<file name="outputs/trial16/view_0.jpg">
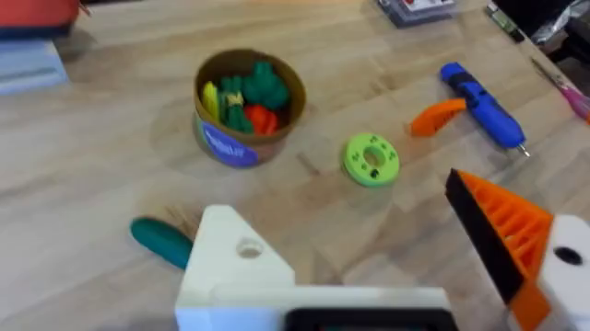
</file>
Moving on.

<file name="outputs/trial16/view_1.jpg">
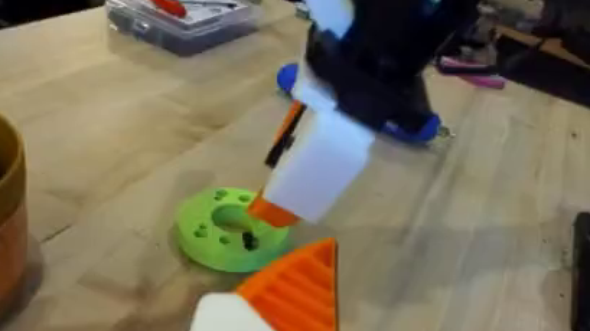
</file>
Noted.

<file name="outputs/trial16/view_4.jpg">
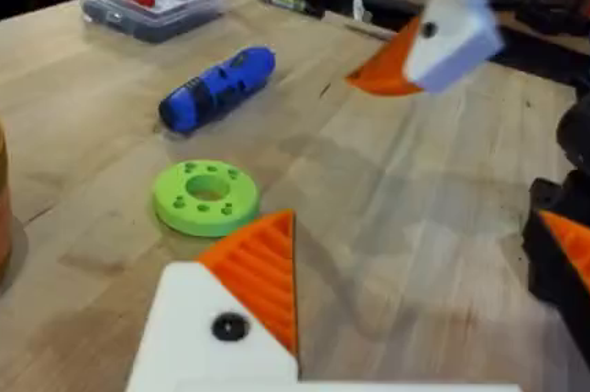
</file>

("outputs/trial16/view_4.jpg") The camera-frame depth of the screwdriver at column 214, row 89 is 54.2cm.
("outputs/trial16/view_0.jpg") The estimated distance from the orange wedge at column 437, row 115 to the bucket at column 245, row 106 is 31.7cm.
